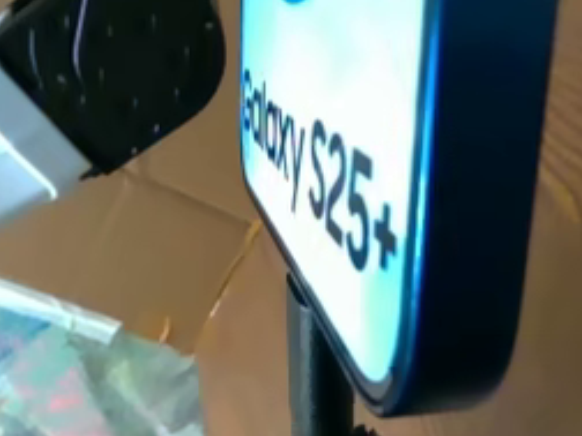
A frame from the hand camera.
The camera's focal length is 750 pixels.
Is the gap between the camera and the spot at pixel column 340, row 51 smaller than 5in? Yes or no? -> yes
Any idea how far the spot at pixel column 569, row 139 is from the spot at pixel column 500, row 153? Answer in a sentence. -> The distance from the spot at pixel column 569, row 139 to the spot at pixel column 500, row 153 is 19.2in.
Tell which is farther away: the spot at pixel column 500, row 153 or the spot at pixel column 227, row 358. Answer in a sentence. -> Given the spot at pixel column 500, row 153 and the spot at pixel column 227, row 358, the farther one from the lens is the spot at pixel column 227, row 358.
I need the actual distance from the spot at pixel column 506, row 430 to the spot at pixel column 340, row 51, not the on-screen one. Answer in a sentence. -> The spot at pixel column 506, row 430 and the spot at pixel column 340, row 51 are 16.7in apart.
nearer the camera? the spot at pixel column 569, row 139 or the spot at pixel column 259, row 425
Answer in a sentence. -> Comparing the spot at pixel column 569, row 139 and the spot at pixel column 259, row 425, the smaller distance from the camera belongs to the spot at pixel column 569, row 139.
